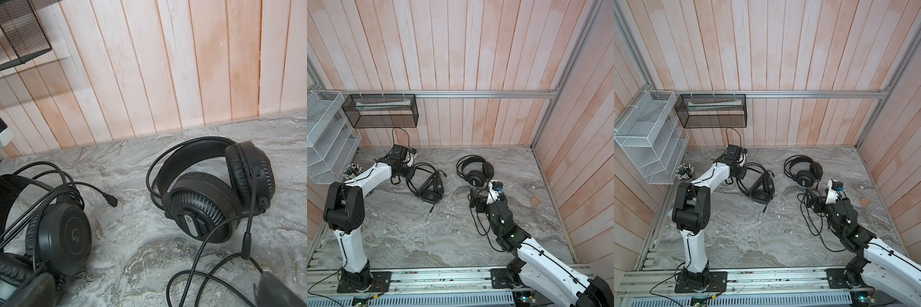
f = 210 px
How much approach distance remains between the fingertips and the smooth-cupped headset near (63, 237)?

Looks like 155 mm.

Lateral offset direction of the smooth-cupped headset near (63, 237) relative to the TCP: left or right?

Left, judging by the image.

